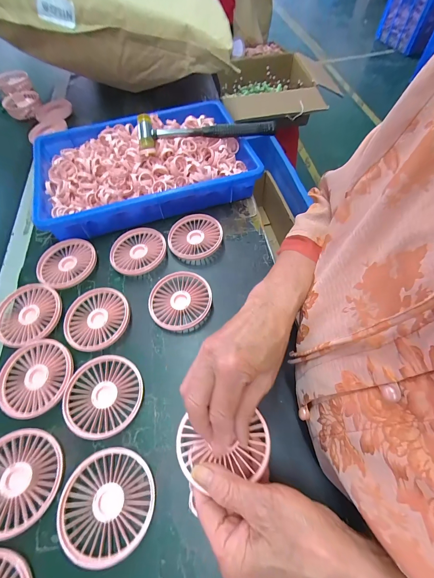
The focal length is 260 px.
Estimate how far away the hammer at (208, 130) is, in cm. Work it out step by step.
Opposite edges: (137, 124), (274, 132)
Actual size across the view ~ 23.9 cm
Size in pixels = sqrt((274 - 137)**2 + (132 - 124)**2) = 137 px
Depth = focal length * actual size / size in pixels = 260 * 23.9 / 137 = 45.4 cm
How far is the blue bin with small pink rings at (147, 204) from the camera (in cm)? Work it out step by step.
Opposite edges: (32, 217), (260, 159)
Actual size across the view ~ 43.1 cm
Size in pixels = sqrt((260 - 32)**2 + (217 - 159)**2) = 235 px
Depth = focal length * actual size / size in pixels = 260 * 43.1 / 235 = 47.7 cm
